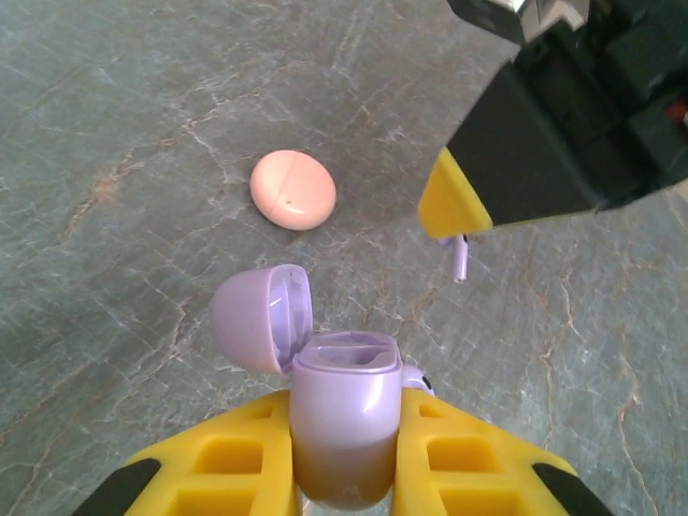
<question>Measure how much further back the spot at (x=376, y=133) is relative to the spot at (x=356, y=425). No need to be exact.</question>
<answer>25 cm</answer>
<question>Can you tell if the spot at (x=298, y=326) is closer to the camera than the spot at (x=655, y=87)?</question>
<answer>Yes</answer>
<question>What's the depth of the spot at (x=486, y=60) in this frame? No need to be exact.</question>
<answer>46 cm</answer>
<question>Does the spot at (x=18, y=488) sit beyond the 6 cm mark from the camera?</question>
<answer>Yes</answer>
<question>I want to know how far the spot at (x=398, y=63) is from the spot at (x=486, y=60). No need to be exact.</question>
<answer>14 cm</answer>
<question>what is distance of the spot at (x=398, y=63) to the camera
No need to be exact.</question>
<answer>38 cm</answer>
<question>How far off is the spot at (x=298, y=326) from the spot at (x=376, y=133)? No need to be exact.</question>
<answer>26 cm</answer>
